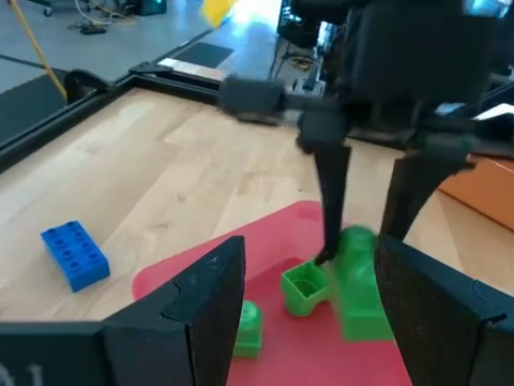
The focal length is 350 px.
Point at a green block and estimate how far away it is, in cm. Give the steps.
Location: (250, 328)
Endpoints: (246, 357), (255, 305)
Size in pixels = √((255 - 246)² + (357 - 305)²) = 53 px
Actual size ≈ 4.1 cm
Depth = focal length · actual size / size in pixels = 350 · 4.1 / 53 = 27.1 cm
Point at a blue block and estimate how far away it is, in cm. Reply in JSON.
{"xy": [81, 261], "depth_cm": 29.1}
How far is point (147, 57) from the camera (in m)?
3.152
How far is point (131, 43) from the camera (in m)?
3.396
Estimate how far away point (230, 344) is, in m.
0.089
